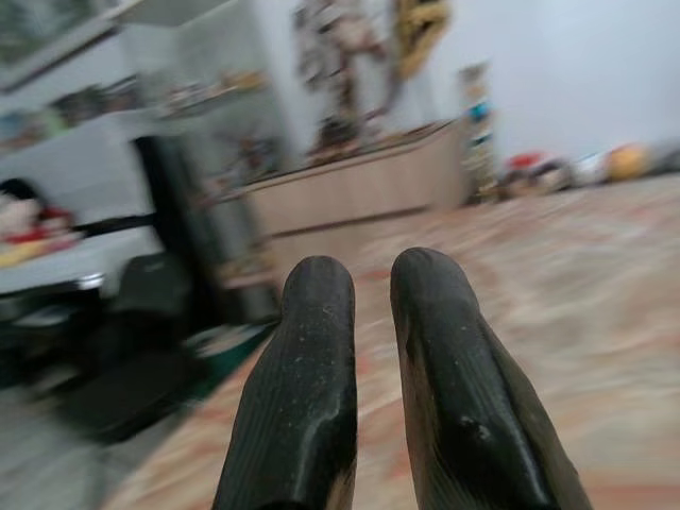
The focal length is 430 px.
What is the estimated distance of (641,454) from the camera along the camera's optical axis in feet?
0.936

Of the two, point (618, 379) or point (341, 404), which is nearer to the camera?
point (341, 404)

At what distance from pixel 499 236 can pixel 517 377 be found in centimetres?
78.9

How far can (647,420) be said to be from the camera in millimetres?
311

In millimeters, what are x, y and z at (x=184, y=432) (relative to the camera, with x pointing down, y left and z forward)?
(185, 168, 451)

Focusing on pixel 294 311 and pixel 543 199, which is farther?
pixel 543 199

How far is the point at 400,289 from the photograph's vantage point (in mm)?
92

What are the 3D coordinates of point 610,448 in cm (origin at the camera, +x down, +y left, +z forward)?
(13.2, -18.3, 29.5)

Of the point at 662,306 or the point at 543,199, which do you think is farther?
the point at 543,199

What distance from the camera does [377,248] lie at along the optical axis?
89.6 cm

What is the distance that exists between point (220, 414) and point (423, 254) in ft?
1.396

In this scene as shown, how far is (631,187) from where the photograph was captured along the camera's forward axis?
89.3 centimetres

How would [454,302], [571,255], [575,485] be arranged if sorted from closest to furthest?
[575,485]
[454,302]
[571,255]

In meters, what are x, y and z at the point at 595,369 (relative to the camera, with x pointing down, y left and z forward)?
(0.098, -0.220, 0.376)

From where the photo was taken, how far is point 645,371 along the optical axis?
0.359 meters

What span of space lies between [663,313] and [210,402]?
49.1 centimetres

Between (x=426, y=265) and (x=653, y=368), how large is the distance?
1.218 ft

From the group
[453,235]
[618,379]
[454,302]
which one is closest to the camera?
[454,302]

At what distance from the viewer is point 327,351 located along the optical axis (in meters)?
0.066

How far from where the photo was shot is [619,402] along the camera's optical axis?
33.3 centimetres

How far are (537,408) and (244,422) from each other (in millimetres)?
42

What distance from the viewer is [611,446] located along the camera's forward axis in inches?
11.67
